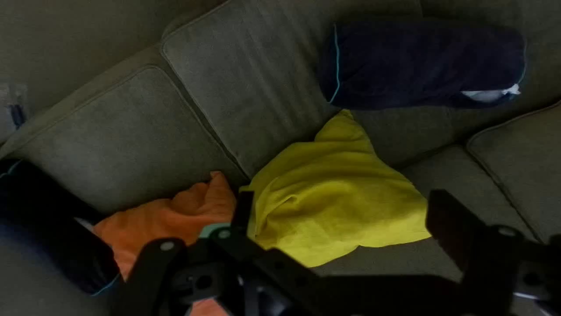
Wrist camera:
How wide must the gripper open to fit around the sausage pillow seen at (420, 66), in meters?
0.176 m.

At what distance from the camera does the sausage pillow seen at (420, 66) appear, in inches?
24.6 in.

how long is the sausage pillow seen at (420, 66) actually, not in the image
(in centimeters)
40.4 cm.

